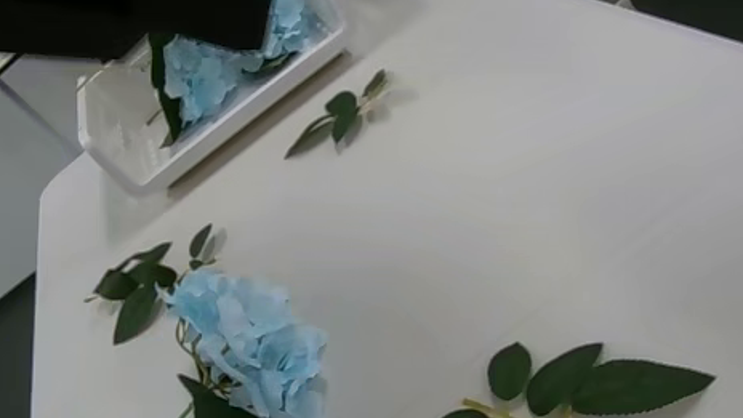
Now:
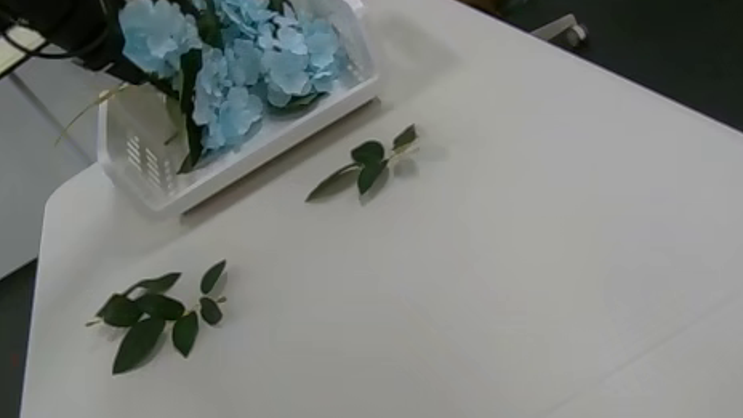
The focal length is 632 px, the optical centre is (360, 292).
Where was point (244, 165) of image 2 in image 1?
[222, 132]
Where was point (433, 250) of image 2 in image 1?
[407, 186]
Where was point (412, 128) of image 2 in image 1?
[381, 74]
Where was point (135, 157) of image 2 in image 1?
[119, 139]
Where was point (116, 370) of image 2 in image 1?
[116, 341]
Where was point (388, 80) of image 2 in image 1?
[356, 33]
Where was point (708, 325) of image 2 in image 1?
[674, 219]
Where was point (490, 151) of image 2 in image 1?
[458, 85]
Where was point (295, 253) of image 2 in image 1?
[277, 208]
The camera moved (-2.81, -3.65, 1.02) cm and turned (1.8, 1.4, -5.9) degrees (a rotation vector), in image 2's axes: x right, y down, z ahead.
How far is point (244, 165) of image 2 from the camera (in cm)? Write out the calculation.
In image 1: (222, 132)
Lens distortion: small
Without the rotation = (222, 132) rotated by (-1.8, -1.4, 5.9) degrees = (223, 138)
Parallax in y = 138 - 165 = -27 px
Pixels from centre = 138 - 292 = -154 px
Depth = (focal length * move down - pixels from centre * move ahead) / parallax = (632 * (-3.65) - (-154) * 1.02) / (-27) = (-2306.8 - (-157.08)) / (-27) = -2149.72 / (-27) = 79.6 cm
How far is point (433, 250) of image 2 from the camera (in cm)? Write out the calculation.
In image 1: (407, 186)
Lens distortion: small
Without the rotation = (407, 186) rotated by (-1.8, -1.4, 5.9) degrees = (401, 211)
Parallax in y = 211 - 250 = -39 px
Pixels from centre = 211 - 292 = -81 px
Depth = (focal length * move down - pixels from centre * move ahead) / parallax = (632 * (-3.65) - (-81) * 1.02) / (-39) = (-2306.8 - (-82.62)) / (-39) = -2224.18 / (-39) = 57.0 cm
